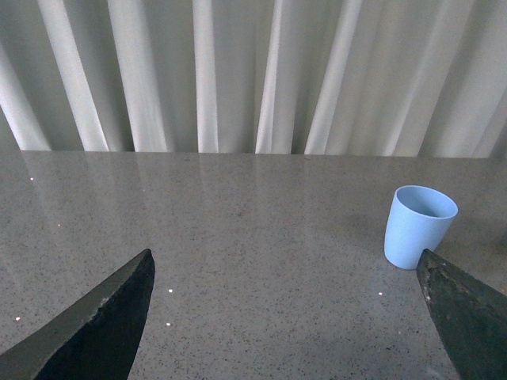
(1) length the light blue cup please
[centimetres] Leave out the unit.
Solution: 11.4
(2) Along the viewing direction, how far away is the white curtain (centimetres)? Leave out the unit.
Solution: 66.2
